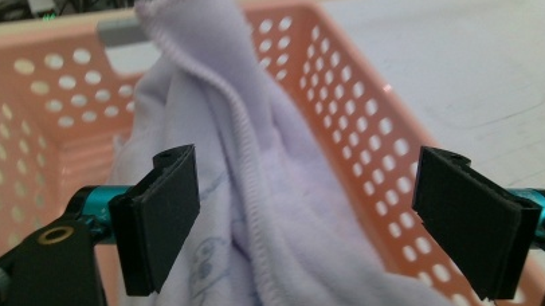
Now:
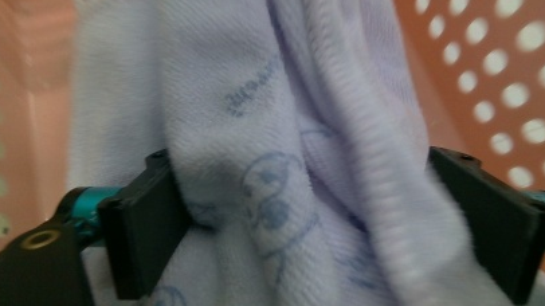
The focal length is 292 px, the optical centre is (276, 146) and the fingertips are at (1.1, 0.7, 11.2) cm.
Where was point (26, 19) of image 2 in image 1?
[65, 154]
